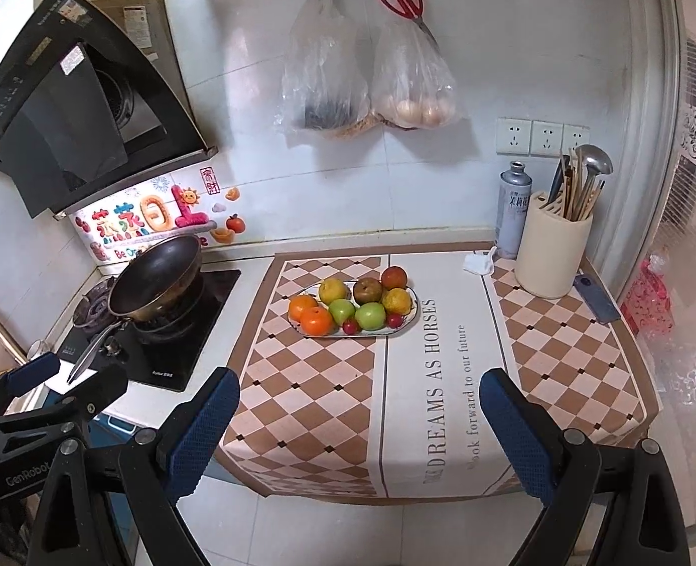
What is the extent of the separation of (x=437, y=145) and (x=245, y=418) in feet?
2.321

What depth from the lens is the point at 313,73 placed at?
0.469 meters

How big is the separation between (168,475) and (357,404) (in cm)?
48.4

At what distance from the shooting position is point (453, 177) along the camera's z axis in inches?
27.34

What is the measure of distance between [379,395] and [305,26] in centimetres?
69.3

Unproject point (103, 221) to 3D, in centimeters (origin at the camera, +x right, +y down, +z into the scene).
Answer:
(-93.2, -23.4, 89.2)

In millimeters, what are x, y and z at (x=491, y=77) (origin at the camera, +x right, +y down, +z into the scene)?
(305, -446, 508)

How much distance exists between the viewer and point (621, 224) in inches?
21.07

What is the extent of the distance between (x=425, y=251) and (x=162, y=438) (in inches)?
31.09

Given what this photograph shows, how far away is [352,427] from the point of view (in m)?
0.483

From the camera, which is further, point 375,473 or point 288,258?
point 288,258

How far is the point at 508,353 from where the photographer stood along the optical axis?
0.529 meters

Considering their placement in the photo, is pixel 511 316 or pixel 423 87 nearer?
pixel 423 87

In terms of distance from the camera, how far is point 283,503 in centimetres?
101.8

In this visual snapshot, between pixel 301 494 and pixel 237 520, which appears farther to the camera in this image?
pixel 237 520

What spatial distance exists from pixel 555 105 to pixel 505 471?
78.5cm

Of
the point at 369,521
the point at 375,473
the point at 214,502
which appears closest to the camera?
the point at 375,473

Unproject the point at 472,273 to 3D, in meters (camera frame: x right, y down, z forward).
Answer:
(0.302, -0.023, 0.713)

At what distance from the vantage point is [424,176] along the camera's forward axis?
70.7 centimetres

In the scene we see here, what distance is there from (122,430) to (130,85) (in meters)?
0.866

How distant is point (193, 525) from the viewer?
93.9cm

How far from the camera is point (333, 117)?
53.5 cm

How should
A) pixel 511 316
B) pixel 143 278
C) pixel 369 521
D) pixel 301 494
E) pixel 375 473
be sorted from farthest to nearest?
pixel 369 521, pixel 143 278, pixel 301 494, pixel 511 316, pixel 375 473
